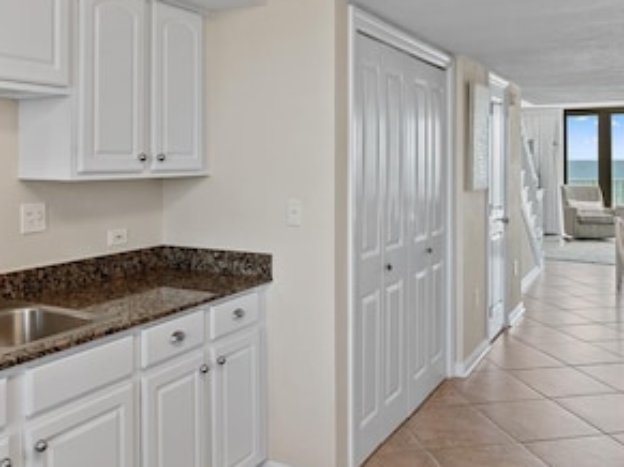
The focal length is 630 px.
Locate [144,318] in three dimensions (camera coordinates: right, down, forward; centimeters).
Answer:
(-57, 28, 218)

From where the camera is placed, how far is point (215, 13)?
9.42ft

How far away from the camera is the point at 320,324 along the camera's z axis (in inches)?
110

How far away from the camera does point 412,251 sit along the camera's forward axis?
3607 mm

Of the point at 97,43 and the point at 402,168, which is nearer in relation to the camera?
the point at 97,43

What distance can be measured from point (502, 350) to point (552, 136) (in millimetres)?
6949

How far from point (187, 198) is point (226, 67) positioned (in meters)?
0.67

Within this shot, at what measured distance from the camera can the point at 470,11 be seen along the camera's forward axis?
2927mm

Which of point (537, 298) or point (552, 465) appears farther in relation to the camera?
point (537, 298)

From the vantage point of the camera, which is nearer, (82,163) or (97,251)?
(82,163)

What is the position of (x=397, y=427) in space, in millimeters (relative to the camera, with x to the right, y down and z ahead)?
(451, 1015, 3560)

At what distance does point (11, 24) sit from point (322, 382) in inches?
73.9

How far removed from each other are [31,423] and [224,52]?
1790 mm

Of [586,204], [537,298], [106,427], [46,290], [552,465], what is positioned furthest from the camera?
[586,204]

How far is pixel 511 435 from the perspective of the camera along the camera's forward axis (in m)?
3.51

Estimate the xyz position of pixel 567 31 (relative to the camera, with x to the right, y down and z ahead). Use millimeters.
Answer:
(1418, -1139, 3469)

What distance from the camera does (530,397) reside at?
4027 millimetres

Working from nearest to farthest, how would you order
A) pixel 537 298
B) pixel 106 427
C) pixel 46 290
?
pixel 106 427
pixel 46 290
pixel 537 298

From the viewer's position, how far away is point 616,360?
4.73 metres

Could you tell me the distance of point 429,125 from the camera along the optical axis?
380cm

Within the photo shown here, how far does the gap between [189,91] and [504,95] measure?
361 cm

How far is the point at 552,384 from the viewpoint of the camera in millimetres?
4240

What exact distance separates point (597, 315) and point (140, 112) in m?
4.86
